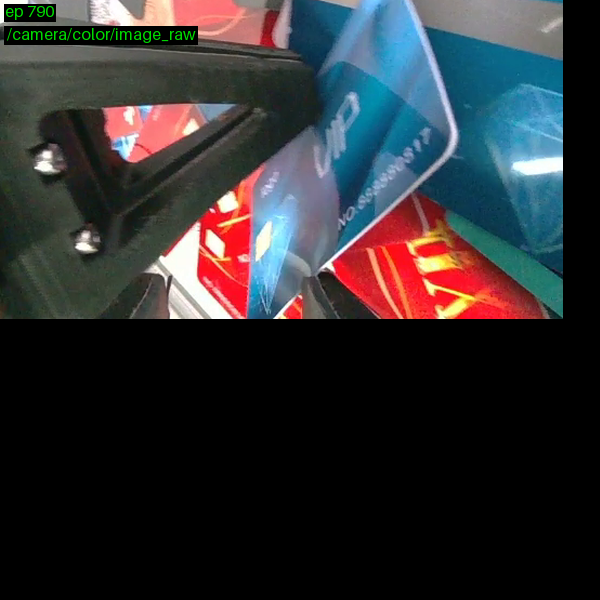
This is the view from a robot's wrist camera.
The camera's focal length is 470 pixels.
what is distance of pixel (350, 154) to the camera ~0.103 metres.
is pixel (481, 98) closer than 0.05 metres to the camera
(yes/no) No.
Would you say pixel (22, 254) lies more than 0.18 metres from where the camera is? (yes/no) No.
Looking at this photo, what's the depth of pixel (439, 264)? ~0.110 metres.
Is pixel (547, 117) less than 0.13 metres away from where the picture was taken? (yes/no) Yes.
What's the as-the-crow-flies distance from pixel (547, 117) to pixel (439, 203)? ~0.029 metres.
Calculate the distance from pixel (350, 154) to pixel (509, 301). ~0.043 metres.
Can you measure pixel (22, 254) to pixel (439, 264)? ~0.091 metres.
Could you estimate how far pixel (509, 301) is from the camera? ~0.101 metres.
